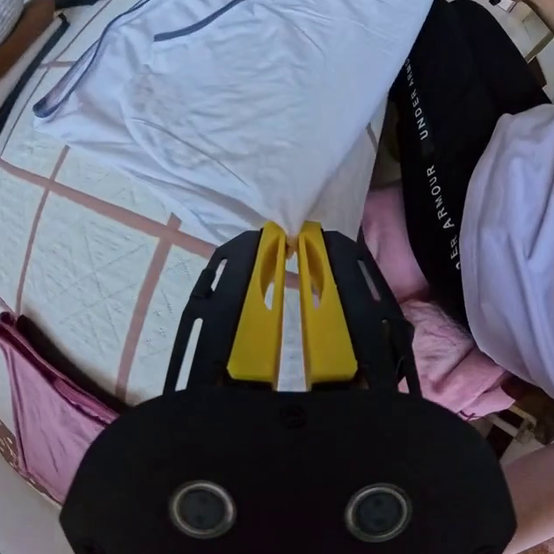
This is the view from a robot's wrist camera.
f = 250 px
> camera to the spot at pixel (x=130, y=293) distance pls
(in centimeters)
21.1 centimeters
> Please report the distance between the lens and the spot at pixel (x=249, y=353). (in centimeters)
7.2 centimeters
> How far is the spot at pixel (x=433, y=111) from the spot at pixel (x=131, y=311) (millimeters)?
454 millimeters
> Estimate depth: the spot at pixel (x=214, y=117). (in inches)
8.1 inches
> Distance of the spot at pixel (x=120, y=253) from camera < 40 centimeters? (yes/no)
yes
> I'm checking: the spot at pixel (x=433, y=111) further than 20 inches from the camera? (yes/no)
no
